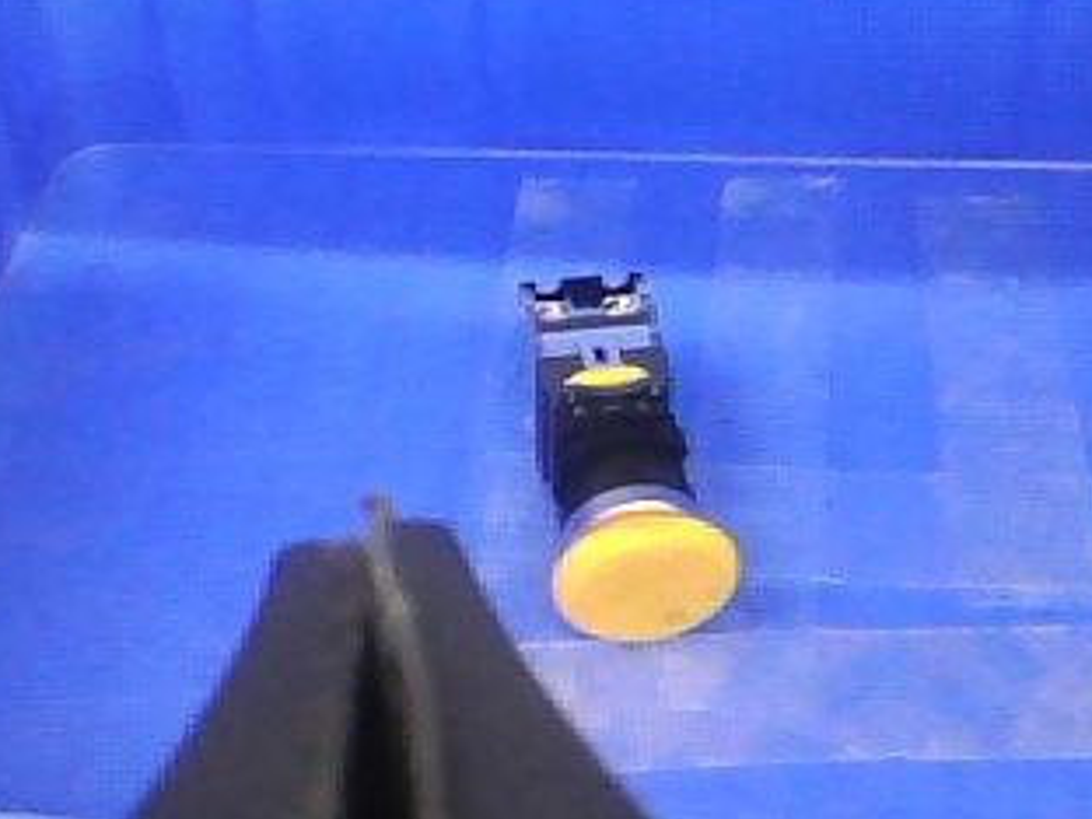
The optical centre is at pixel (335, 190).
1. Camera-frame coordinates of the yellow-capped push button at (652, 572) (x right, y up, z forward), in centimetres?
[6.7, -8.1, 36.6]
